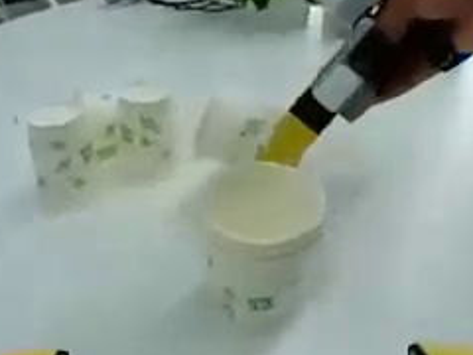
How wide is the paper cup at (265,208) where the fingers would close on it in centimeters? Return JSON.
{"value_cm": 6.0}
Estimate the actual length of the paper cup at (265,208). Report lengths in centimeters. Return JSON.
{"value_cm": 10.2}
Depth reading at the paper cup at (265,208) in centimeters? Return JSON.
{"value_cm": 24.6}
